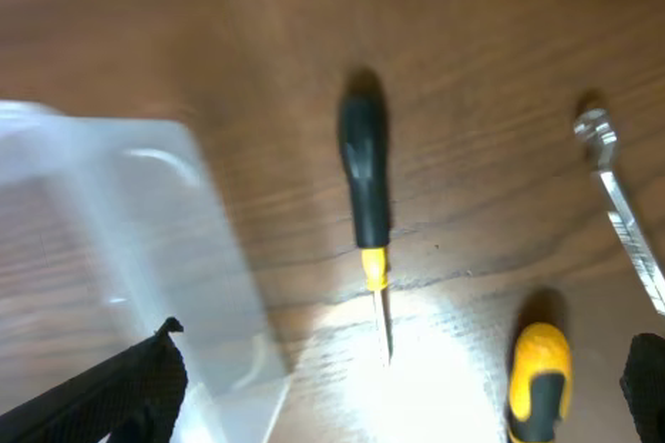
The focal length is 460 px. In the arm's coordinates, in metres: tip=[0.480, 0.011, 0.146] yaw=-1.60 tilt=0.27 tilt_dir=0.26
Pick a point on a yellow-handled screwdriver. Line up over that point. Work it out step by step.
Yellow-handled screwdriver: pixel (362, 121)
Spot straight below the gripper: (423, 222)
Offset right in the picture ≈ -0.029 m
Offset up in the picture ≈ 0.051 m
Picture right, in the arm's axes = (cos(yaw), sin(yaw)) = (cos(-1.60), sin(-1.60)) = (-0.029, -1.000)
Picture up, in the arm's axes = (-sin(yaw), cos(yaw)) = (1.000, -0.029)
Move = offset right × picture right + offset up × picture up = -0.029 × (-0.029, -1.000) + 0.051 × (1.000, -0.029) = (0.052, 0.028) m
Target = tip + move = (0.480, 0.011) + (0.052, 0.028) = (0.532, 0.039) m
Length of the move = √(0.052² + 0.028²) = 0.059 m
Lined up before moving (within 0.02 m)? 0.059 ≥ 0.02, so no
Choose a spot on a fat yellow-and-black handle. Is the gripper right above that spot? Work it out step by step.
Fat yellow-and-black handle: pixel (541, 366)
Spot straight below the gripper: (423, 222)
Offset right in the picture ≈ 0.059 m
Offset up in the picture ≈ -0.064 m
Picture right, in the arm's axes = (cos(yaw), sin(yaw)) = (cos(-1.60), sin(-1.60)) = (-0.029, -1.000)
Picture up, in the arm's axes = (-sin(yaw), cos(yaw)) = (1.000, -0.029)
Move = offset right × picture right + offset up × picture up = 0.059 × (-0.029, -1.000) + (-0.064) × (1.000, -0.029) = (-0.066, -0.057) m
Target = tip + move = (0.480, 0.011) + (-0.066, -0.057) = (0.414, -0.046) m
Length of the move = √((-0.066)² + (-0.057)²) = 0.087 m
Lined up (within 0.02 m)? 0.087 ≥ 0.02, so no
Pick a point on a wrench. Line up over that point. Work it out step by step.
Wrench: pixel (595, 134)
Spot straight below the gripper: (423, 222)
Offset right in the picture ≈ 0.083 m
Offset up in the picture ≈ 0.046 m
Picture right, in the arm's axes = (cos(yaw), sin(yaw)) = (cos(-1.60), sin(-1.60)) = (-0.029, -1.000)
Picture up, in the arm's axes = (-sin(yaw), cos(yaw)) = (1.000, -0.029)
Move = offset right × picture right + offset up × picture up = 0.083 × (-0.029, -1.000) + 0.046 × (1.000, -0.029) = (0.044, -0.084) m
Target = tip + move = (0.480, 0.011) + (0.044, -0.084) = (0.524, -0.073) m
Length of the move = √(0.044² + (-0.084)²) = 0.095 m
Lined up before moving (within 0.02 m)? 0.095 ≥ 0.02, so no
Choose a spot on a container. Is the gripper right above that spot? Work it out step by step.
Container: pixel (93, 242)
Spot straight below the gripper: (423, 222)
Offset right in the picture ≈ -0.186 m
Offset up in the picture ≈ -0.016 m
Picture right, in the arm's axes = (cos(yaw), sin(yaw)) = (cos(-1.60), sin(-1.60)) = (-0.029, -1.000)
Picture up, in the arm's axes = (-sin(yaw), cos(yaw)) = (1.000, -0.029)
Move = offset right × picture right + offset up × picture up = -0.186 × (-0.029, -1.000) + (-0.016) × (1.000, -0.029) = (-0.011, 0.186) m
Target = tip + move = (0.480, 0.011) + (-0.011, 0.186) = (0.469, 0.197) m
Length of the move = √((-0.011)² + 0.186²) = 0.186 m
Lined up (within 0.02 m)? 0.186 ≥ 0.02, so no
